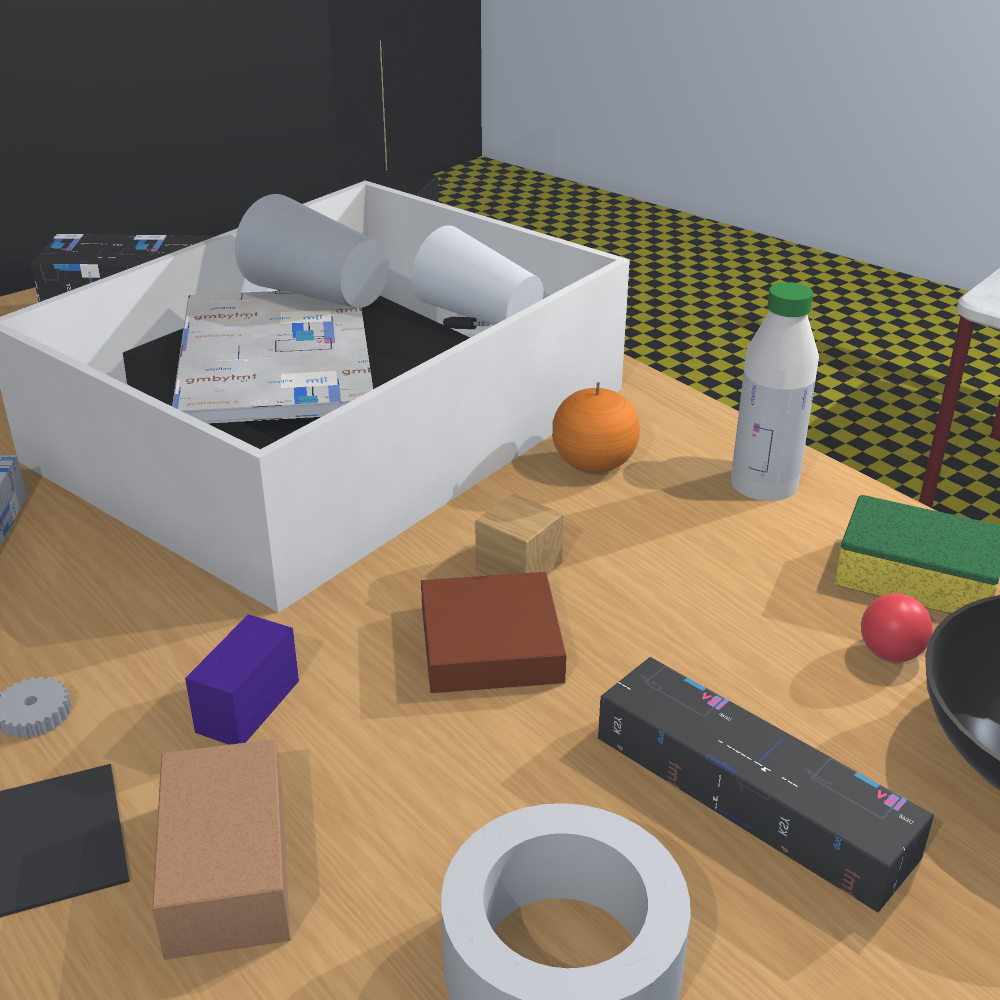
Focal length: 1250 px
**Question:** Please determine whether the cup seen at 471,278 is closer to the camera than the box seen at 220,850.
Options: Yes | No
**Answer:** No

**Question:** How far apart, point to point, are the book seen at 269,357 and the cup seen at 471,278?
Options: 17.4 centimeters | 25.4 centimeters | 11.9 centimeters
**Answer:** 17.4 centimeters

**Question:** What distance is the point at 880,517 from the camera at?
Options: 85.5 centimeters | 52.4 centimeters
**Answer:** 85.5 centimeters

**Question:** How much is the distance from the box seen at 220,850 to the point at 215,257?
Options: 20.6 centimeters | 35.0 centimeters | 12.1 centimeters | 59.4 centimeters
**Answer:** 59.4 centimeters

